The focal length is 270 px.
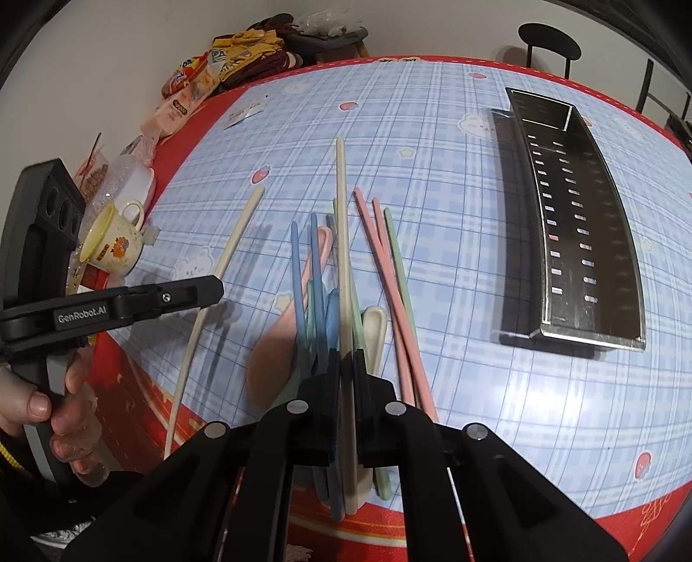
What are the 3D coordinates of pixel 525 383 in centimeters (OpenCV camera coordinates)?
(12.1, 6.4, 13.9)

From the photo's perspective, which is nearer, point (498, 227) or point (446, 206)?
point (498, 227)

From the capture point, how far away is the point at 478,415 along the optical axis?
0.142 metres

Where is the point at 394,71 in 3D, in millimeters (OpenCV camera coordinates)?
(85, -362, 332)

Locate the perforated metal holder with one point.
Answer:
[583,207]

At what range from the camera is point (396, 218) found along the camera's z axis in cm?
21.6

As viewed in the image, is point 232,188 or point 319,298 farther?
point 232,188

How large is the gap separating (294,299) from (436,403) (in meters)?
0.129

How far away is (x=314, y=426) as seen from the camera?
0.073 meters

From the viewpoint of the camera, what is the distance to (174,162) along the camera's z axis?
1.379 feet

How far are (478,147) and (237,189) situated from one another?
0.932ft

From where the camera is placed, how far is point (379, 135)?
26.5cm

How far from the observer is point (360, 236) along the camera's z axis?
218mm

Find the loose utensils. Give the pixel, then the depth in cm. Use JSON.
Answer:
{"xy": [317, 276], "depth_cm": 20.7}

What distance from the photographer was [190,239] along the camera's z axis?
289 mm

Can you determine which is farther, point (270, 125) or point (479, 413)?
point (270, 125)

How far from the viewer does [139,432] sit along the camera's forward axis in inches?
8.12

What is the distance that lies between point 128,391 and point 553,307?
1.465 feet

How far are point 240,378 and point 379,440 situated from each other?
0.537 ft
